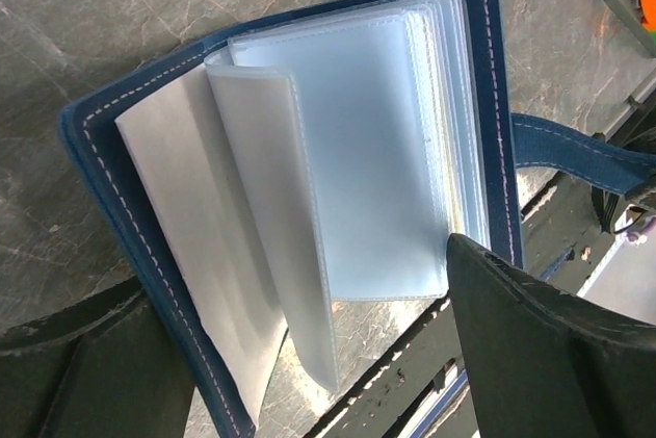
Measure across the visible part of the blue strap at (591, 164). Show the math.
True size ≈ 1.1 cm
Edges: (587, 181), (598, 140)
Size in pixels = √((598 - 587)² + (181 - 140)²) = 42 px
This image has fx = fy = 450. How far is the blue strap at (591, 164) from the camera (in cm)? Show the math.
Depth = focal length · true size / size in pixels = 450 · 1.1 / 42 = 11.8 cm
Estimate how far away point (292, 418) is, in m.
0.20
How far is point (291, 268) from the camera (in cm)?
12.7
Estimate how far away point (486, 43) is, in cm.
11.9
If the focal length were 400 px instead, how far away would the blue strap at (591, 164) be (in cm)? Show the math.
Depth = focal length · true size / size in pixels = 400 · 1.1 / 42 = 10.5 cm
